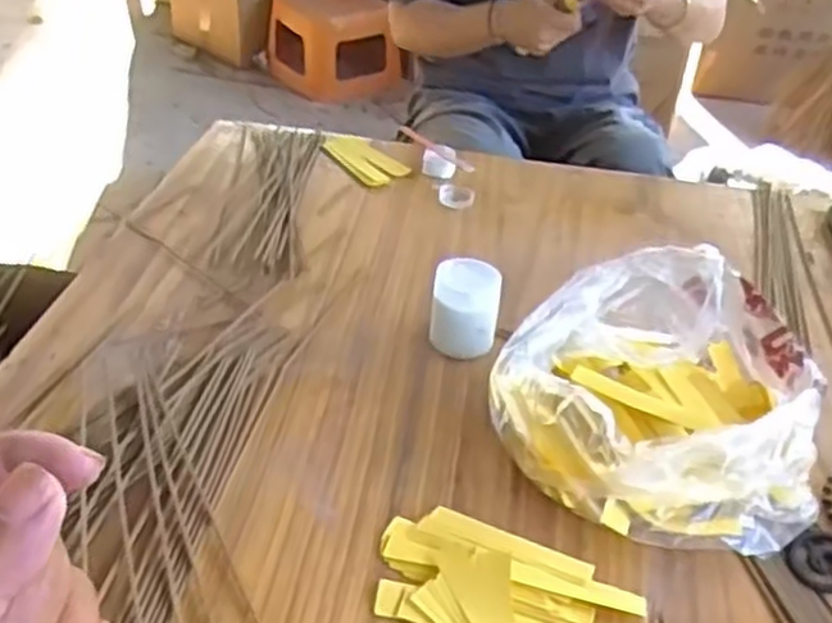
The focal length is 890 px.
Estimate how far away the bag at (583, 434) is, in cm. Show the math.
Edges: (487, 394), (824, 394)
True size: about 24.7 cm
Size in pixels = 824 - 487 = 337 px
Distance = focal length * true size / size in pixels = 890 * 24.7 / 337 = 65.2 cm
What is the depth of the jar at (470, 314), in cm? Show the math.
Edges: (465, 257), (465, 359)
True size: about 8.5 cm
Size in pixels = 359 - 257 = 102 px
Distance = focal length * true size / size in pixels = 890 * 8.5 / 102 = 74.2 cm
